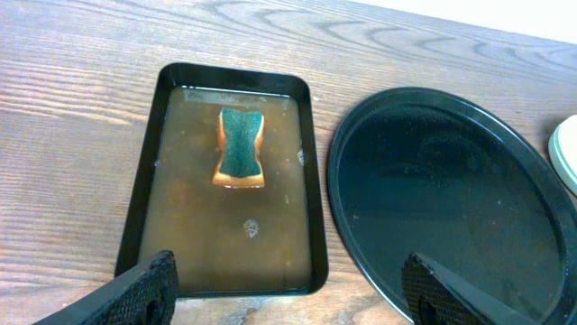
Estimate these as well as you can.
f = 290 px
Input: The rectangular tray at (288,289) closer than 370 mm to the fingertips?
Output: yep
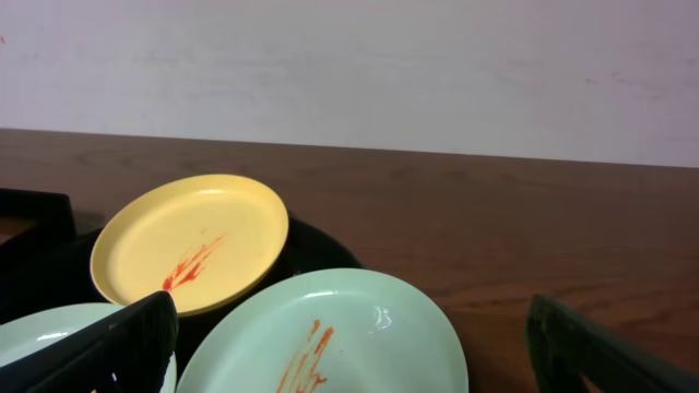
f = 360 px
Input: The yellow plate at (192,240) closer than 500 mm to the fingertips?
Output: yep
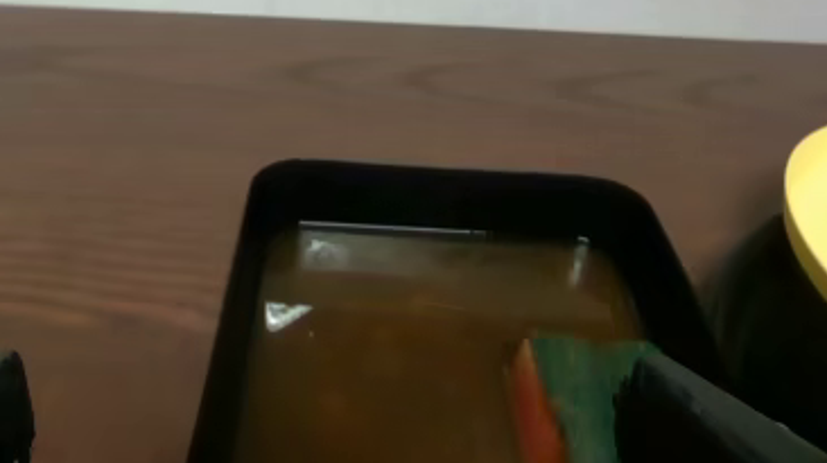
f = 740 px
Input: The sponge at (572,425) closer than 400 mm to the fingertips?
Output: yep
